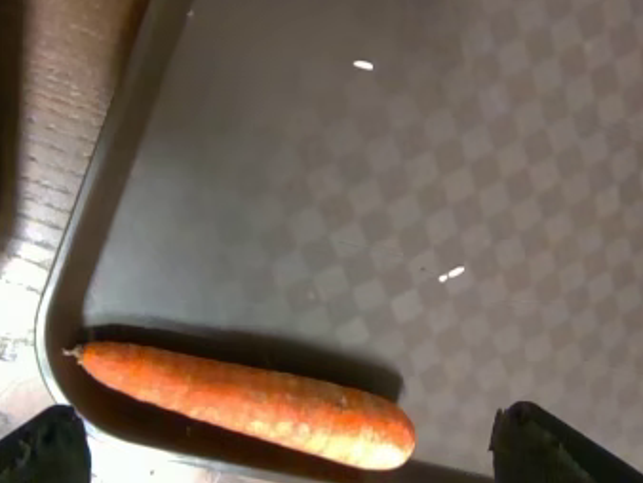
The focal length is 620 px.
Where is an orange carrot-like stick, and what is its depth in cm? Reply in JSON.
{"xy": [316, 417], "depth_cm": 22.5}
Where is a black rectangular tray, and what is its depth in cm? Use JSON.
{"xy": [486, 181], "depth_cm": 24.7}
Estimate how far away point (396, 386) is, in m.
0.259
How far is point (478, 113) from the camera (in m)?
0.239
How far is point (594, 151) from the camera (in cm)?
25.7
